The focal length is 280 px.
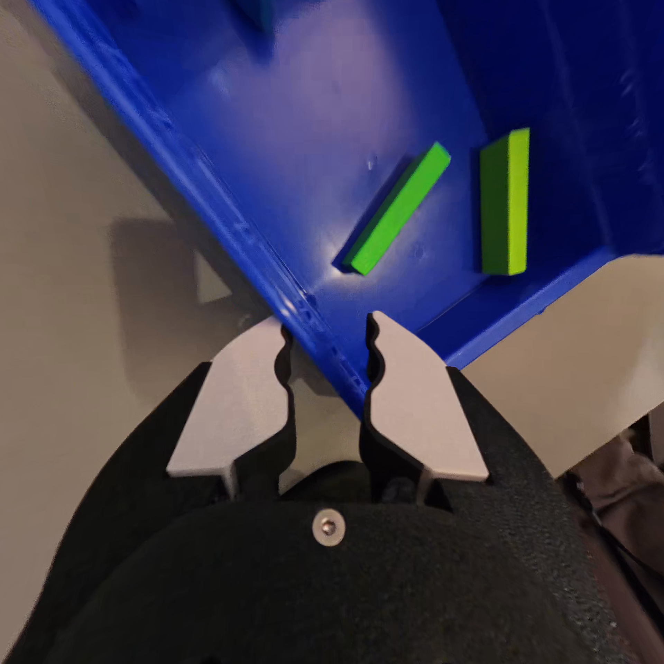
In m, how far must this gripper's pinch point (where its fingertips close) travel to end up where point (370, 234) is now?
0.073

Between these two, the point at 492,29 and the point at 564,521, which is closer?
the point at 564,521

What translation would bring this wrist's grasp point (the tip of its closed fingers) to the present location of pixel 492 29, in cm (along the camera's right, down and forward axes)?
(9.7, -17.4, 2.3)

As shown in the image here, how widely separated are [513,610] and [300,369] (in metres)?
0.193

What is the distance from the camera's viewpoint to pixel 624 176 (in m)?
0.161

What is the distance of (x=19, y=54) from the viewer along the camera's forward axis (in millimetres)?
149

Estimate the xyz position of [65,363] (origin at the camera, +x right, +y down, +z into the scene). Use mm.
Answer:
(-182, 21, 191)

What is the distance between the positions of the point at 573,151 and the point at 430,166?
88mm

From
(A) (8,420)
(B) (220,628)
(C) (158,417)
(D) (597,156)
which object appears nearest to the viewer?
(B) (220,628)

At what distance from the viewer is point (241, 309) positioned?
205mm

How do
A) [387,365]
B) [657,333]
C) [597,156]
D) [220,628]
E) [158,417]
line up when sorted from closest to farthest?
[220,628] → [158,417] → [387,365] → [597,156] → [657,333]

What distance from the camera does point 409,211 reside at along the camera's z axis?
7.18 inches

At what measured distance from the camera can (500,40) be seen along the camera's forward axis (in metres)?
0.168

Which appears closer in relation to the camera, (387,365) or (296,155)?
(387,365)

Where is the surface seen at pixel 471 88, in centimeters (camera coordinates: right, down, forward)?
(9.8, -17.2, 19.6)

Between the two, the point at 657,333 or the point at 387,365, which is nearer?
the point at 387,365

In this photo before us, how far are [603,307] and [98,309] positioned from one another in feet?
1.406

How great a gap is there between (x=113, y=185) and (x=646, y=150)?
0.302 m

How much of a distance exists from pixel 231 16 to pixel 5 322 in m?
0.233

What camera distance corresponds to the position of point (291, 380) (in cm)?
22.7

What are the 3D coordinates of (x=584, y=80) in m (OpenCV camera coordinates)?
(0.135, -0.135, 0.149)

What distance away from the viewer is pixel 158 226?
0.182m

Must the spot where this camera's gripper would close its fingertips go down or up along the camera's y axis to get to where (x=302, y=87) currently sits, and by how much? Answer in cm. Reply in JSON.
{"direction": "up", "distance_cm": 14.8}

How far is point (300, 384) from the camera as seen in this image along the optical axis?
0.751 feet

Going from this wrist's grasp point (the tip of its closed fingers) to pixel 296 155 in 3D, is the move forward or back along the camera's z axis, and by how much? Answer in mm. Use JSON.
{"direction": "forward", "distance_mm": 43}

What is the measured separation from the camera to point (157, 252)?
185 mm
